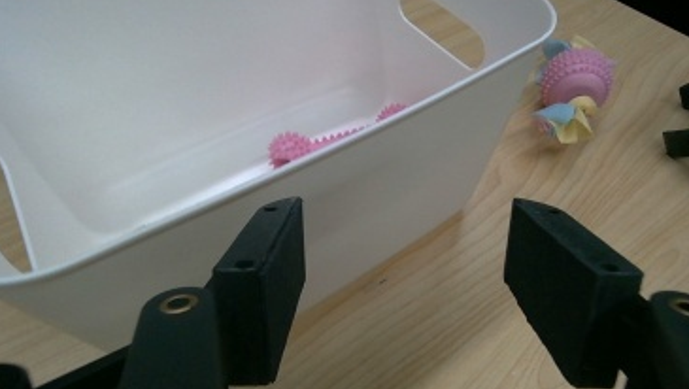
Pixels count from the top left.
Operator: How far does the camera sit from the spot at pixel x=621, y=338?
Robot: 0.069 metres.
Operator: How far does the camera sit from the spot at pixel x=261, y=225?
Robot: 0.091 metres.
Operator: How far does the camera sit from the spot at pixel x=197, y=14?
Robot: 0.264 metres.
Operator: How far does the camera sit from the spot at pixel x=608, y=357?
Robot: 0.071 metres.
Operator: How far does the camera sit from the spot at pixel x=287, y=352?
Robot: 0.243 metres.
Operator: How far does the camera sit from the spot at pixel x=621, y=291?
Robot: 0.067 metres.
